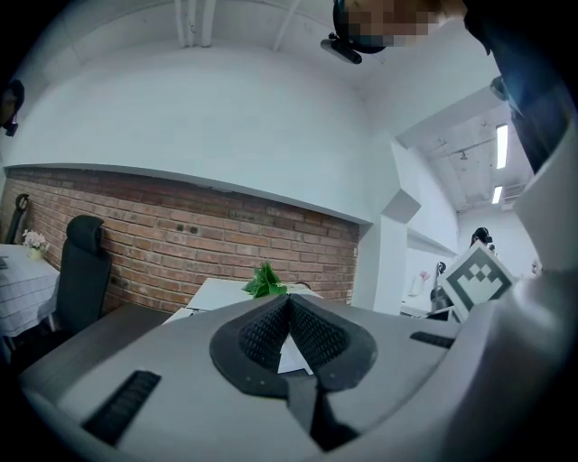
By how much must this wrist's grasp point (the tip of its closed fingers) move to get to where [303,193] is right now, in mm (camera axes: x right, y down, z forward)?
(66, -234, 563)

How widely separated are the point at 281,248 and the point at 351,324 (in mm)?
690

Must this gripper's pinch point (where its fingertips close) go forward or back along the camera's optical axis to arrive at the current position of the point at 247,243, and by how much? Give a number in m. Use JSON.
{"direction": "forward", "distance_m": 0.568}

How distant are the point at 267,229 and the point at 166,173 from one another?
568mm

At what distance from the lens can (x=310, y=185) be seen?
27.32 inches

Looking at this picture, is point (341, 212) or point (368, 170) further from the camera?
point (368, 170)

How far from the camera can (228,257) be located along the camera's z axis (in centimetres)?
63.5

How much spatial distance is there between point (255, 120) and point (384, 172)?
2.984ft

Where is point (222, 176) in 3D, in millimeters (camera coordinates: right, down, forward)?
(-289, -230, 536)

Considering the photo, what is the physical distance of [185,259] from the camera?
558mm

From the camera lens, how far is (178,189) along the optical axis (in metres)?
0.57

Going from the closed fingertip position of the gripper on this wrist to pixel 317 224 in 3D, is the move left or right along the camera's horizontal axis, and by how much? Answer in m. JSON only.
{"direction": "right", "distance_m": 0.170}

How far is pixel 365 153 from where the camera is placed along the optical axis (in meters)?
0.94

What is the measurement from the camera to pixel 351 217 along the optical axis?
0.80m

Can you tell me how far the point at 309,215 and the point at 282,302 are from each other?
2.498 feet

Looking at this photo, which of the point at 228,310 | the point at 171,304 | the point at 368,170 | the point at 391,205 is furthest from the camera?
the point at 368,170

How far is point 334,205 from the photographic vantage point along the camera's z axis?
29.14 inches

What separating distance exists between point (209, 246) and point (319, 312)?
671mm

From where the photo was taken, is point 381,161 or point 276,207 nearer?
point 276,207

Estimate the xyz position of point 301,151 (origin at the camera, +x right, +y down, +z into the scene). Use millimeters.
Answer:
(67, -439, 701)

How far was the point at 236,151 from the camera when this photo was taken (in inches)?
22.34

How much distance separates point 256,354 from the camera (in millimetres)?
63

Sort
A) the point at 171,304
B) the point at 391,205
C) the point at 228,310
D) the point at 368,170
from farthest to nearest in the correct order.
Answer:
1. the point at 368,170
2. the point at 391,205
3. the point at 171,304
4. the point at 228,310

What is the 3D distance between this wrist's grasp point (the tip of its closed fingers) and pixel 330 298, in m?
0.86

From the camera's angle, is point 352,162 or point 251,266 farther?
point 352,162

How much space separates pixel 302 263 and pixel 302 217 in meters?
0.28

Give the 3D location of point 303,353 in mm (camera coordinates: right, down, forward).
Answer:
(11, 93, 81)
